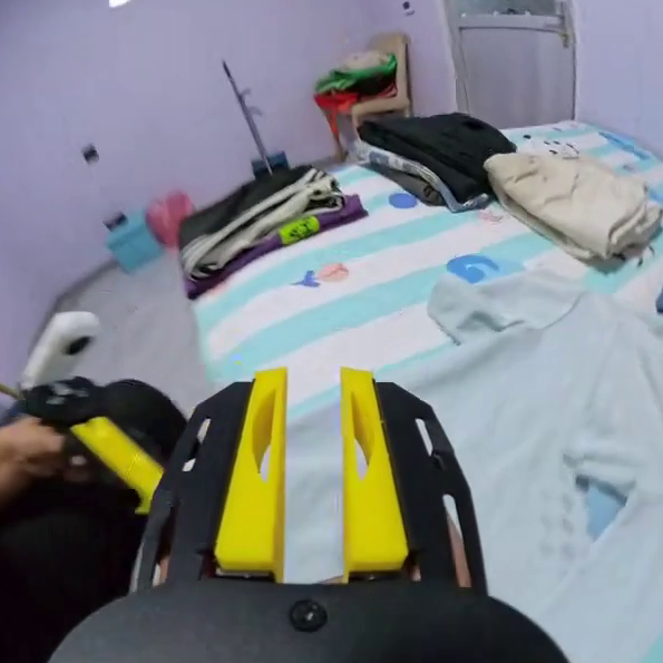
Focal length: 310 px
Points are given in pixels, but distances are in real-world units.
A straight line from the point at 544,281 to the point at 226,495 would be 54 centimetres long.
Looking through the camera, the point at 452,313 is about 41 centimetres away.
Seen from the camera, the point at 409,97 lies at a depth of 200 centimetres.
